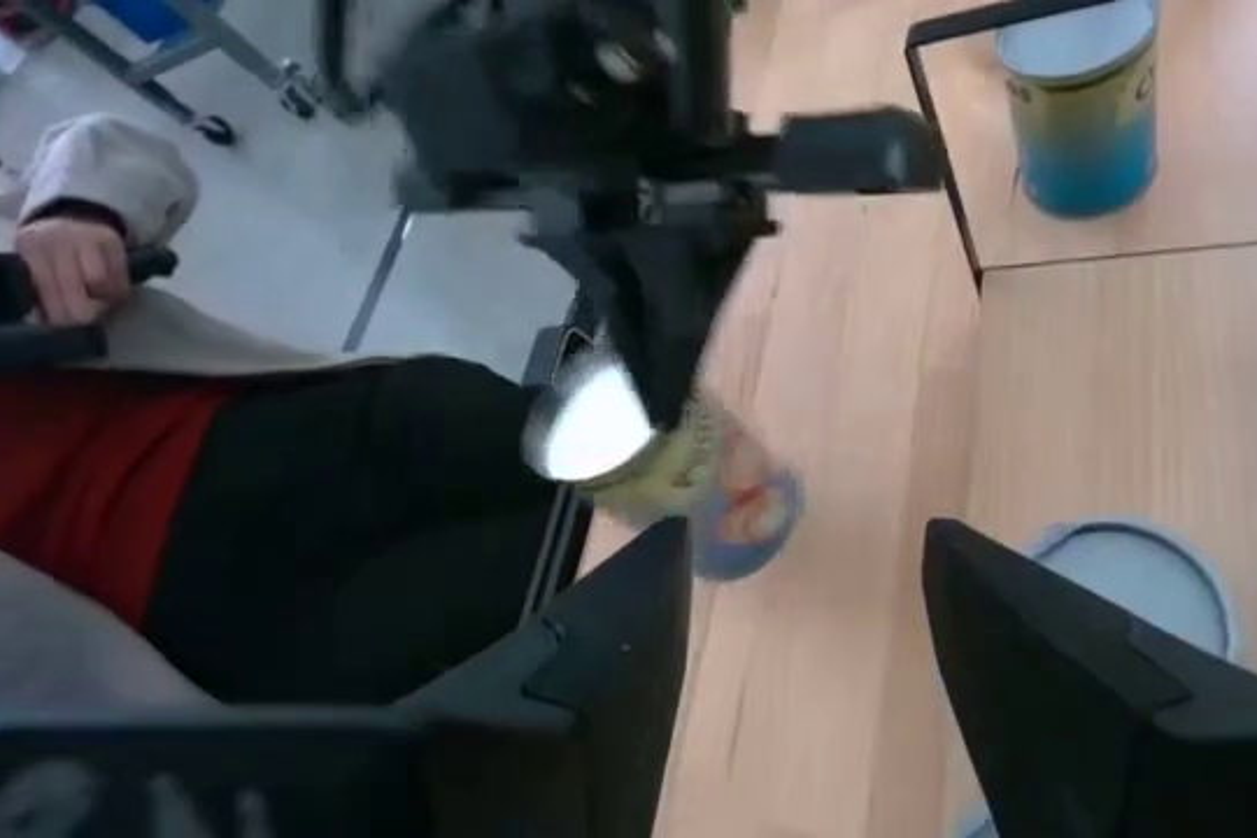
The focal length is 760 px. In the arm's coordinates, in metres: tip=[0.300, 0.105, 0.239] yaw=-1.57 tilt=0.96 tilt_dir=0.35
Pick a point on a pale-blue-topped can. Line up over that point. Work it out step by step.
Pale-blue-topped can: at (1125, 580)
Where the gripper would land: (1042, 740)
Error right in the picture: about 0.043 m
Error up in the picture: about 0.034 m
Picture right, in the arm's axes = (cos(yaw), sin(yaw)) = (cos(-1.57), sin(-1.57)) = (0.001, -1.000)
Picture up, in the arm's axes = (-sin(yaw), cos(yaw)) = (1.000, 0.001)
Move = error right * picture right + error up * picture up = 0.043 * (0.001, -1.000) + 0.034 * (1.000, 0.001) = (0.034, -0.043) m
Target = tip + move = (0.300, 0.105) + (0.034, -0.043) = (0.334, 0.062) m
Distance to move = sqrt(0.034^2 + (-0.043)^2) = 0.055 m
Lined up already (within 0.02 m)? 0.055 >= 0.02, so no
